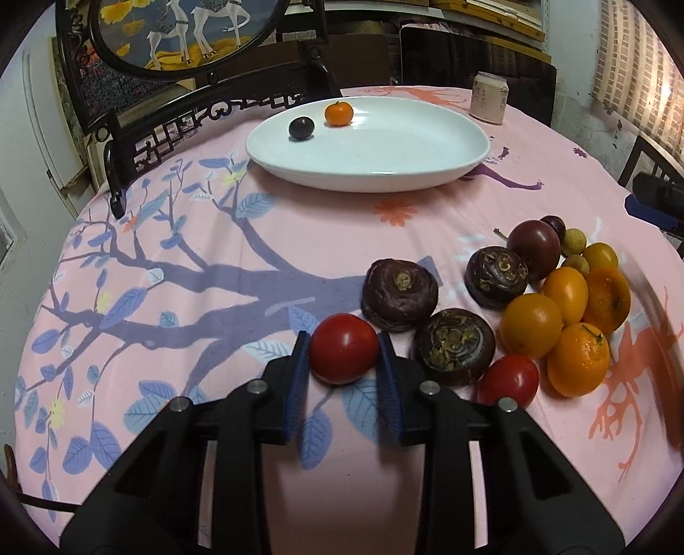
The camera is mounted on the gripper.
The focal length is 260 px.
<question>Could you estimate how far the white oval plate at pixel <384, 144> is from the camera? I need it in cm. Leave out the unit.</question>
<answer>26.3</answer>
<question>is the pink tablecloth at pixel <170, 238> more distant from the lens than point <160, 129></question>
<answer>No</answer>
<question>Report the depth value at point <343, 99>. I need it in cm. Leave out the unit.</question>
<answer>32.4</answer>
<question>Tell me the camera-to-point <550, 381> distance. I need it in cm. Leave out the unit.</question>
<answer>9.7</answer>
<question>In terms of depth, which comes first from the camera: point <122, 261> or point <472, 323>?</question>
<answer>point <472, 323></answer>
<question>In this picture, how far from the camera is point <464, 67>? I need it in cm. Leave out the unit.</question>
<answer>157.8</answer>
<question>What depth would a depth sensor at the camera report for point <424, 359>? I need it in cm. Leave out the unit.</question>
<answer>10.8</answer>
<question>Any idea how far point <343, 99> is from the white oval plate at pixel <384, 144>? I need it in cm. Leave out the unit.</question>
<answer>13.3</answer>
